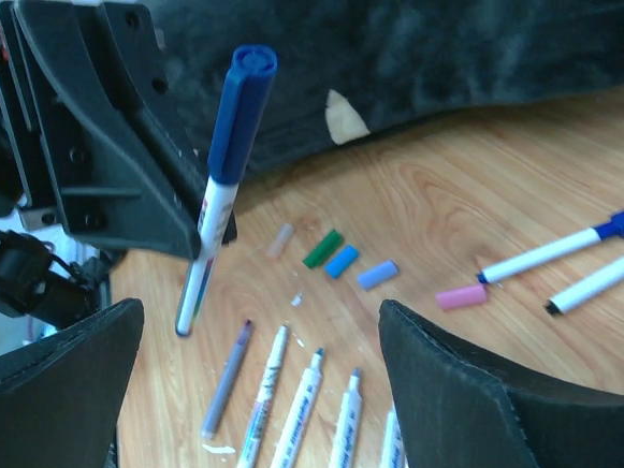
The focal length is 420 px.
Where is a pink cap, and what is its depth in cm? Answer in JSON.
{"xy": [475, 294], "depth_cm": 27.2}
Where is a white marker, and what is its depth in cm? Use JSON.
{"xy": [307, 391], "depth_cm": 30.5}
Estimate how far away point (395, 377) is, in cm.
12.9
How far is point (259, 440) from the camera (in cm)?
31.1
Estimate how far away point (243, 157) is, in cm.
12.4
